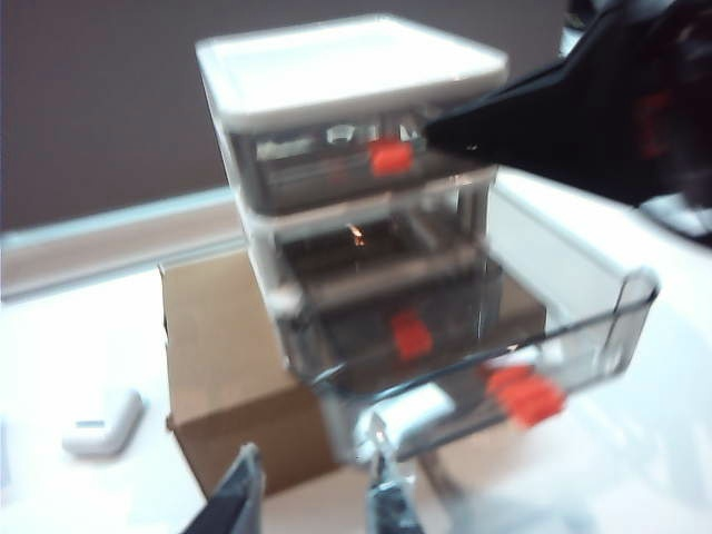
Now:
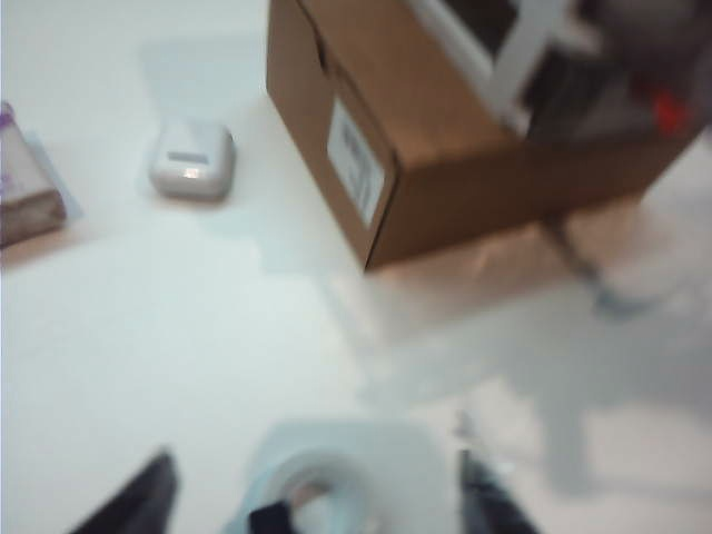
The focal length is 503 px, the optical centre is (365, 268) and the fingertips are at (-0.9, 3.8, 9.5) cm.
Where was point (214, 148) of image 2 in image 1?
[116, 413]
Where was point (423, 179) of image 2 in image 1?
[201, 431]
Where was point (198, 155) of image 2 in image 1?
[98, 421]
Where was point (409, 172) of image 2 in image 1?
[180, 429]
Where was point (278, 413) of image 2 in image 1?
out of view
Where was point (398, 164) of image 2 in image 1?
[174, 423]
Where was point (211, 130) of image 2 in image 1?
[119, 397]
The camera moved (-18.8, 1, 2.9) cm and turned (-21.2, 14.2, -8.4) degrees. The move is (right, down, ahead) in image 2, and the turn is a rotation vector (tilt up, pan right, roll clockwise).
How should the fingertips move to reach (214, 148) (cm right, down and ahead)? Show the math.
Same point in image 1: (116, 413)
Lens distortion: small
Without the rotation = (116, 413) rotated by (21.2, -14.2, 8.4) degrees = (-64, 178)
Parallax in x = -64 − 214 = -278 px
Pixels from centre = -64 − 365 = -429 px
Depth = (focal length × move right − pixels from centre × move ahead) ÷ parallax = (503 × (-18.8) − (-429) × 2.9) ÷ (-278) = (-9456.4 − (-1244.1)) ÷ (-278) = -8212.3 ÷ (-278) = 29.5 cm
Right of the camera = (x − centre x) × depth ÷ focal length = (214 − 365) × 29.5 ÷ 503 = -8.9 cm
Down from the camera = (y − centre y) × depth ÷ focal length = (148 − 268) × 29.5 ÷ 503 = -7.0 cm
Offset = (right, down, depth) − fingertips = (-8.9, -7.0, 29.5) − (-0.9, 3.8, 9.5) = (-8.0, -10.8, 20.0) cm
Would closing now pinch that exact spot? no
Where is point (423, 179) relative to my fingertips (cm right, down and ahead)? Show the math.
Same point in image 1: (201, 431)
Lens distortion: small
Without the rotation = (201, 431) rotated by (21.2, -14.2, 8.4) degrees = (47, 210)
Parallax in x = 47 − 423 = -376 px
Pixels from centre = 47 − 365 = -318 px
Depth = (focal length × move right − pixels from centre × move ahead) ÷ parallax = (503 × (-18.8) − (-318) × 2.9) ÷ (-376) = (-9456.4 − (-922.2)) ÷ (-376) = -8534.2 ÷ (-376) = 22.7 cm
Right of the camera = (x − centre x) × depth ÷ focal length = (423 − 365) × 22.7 ÷ 503 = 2.6 cm
Down from the camera = (y − centre y) × depth ÷ focal length = (179 − 268) × 22.7 ÷ 503 = -4.0 cm
Offset = (right, down, depth) − fingertips = (2.6, -4.0, 22.7) − (-0.9, 3.8, 9.5) = (3.5, -7.8, 13.2) cm
Would closing now pinch that exact spot? no
